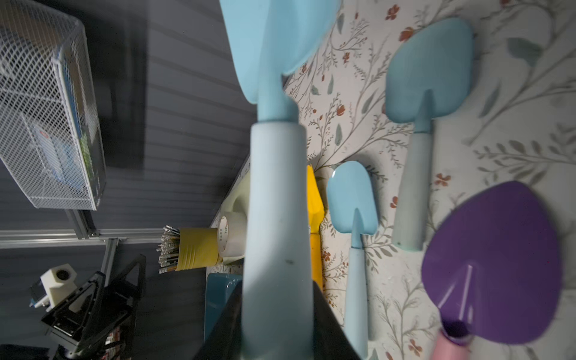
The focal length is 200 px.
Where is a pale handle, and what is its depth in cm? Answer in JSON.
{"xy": [411, 218], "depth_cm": 18.6}
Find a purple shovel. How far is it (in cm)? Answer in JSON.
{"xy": [493, 268], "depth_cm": 13.5}
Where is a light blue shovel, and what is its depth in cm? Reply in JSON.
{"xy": [349, 190], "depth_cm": 25.8}
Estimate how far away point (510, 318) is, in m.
0.126
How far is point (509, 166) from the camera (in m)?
0.149
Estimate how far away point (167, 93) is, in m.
0.461
